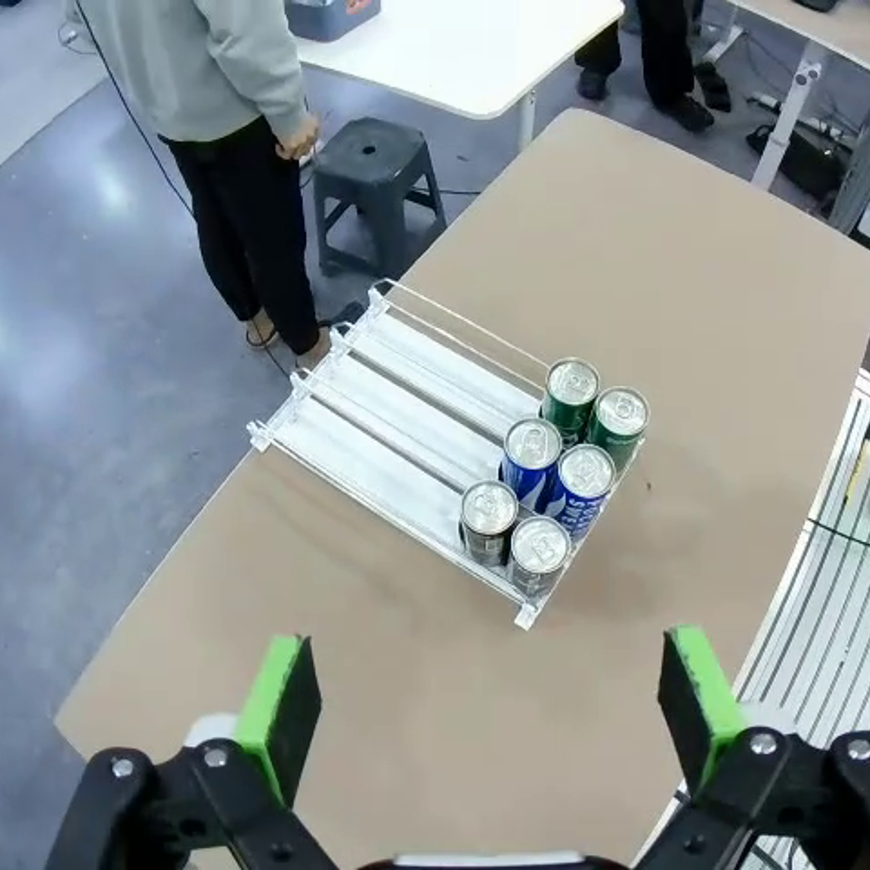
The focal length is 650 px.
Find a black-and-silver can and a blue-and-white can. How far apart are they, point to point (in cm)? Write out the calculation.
Black-and-silver can: at (542, 544), depth ≈ 56.3 cm
Blue-and-white can: at (586, 472), depth ≈ 57.4 cm
Offset across the image ≈ 7.4 cm
Depth offset = 57.4 − 56.3 = 1.1 cm
Straight-line distance = √(offset across the image² + depth offset²) = √(7.4² + 1.1²) = 7.5 cm
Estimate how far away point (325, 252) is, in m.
1.912
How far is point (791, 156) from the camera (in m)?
2.255
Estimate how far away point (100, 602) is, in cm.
149.8
